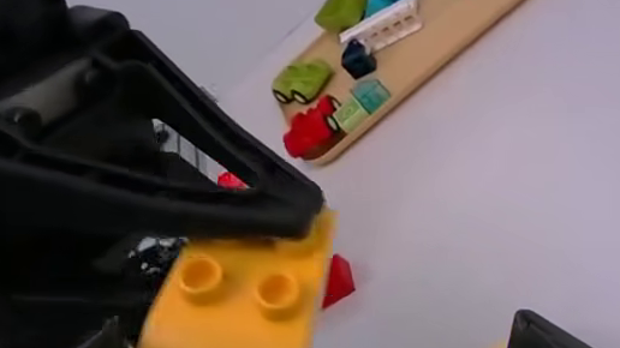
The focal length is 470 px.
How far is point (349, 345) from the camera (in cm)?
37.1
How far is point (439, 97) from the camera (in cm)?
47.8
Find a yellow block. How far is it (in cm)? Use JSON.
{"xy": [224, 345], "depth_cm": 8.7}
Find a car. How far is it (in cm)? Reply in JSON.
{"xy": [302, 81], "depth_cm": 64.5}
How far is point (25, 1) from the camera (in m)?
0.122
